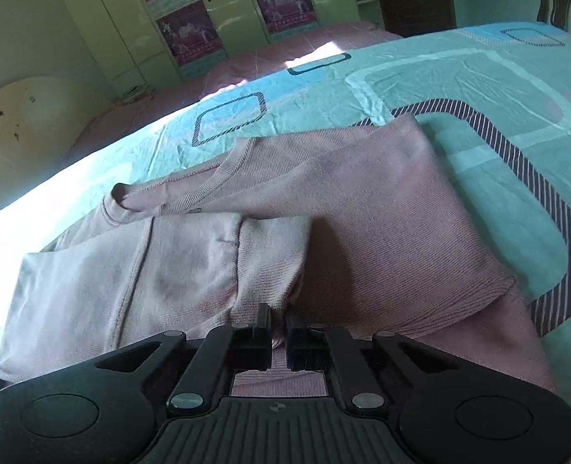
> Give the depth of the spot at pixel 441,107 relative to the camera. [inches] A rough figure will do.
11
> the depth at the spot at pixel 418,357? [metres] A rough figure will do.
0.08
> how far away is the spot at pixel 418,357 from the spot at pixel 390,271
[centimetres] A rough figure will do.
11
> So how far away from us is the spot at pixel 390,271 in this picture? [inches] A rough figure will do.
7
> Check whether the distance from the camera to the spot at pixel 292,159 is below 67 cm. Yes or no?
Yes.
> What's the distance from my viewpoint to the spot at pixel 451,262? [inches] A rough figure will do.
7
